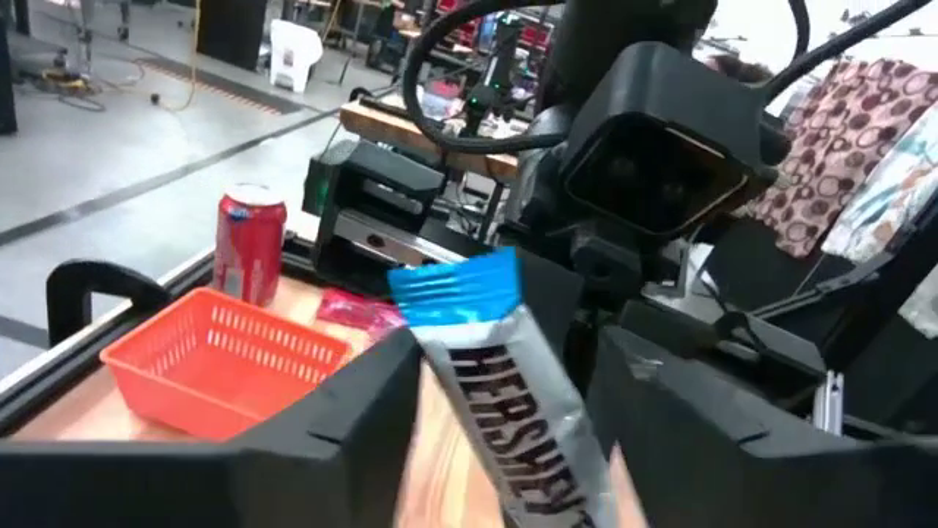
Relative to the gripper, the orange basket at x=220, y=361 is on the left.
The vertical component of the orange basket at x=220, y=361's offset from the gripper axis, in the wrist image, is 17 centimeters down.
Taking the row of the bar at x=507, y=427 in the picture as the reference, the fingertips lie above it.
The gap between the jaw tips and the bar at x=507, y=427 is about 2 centimeters.
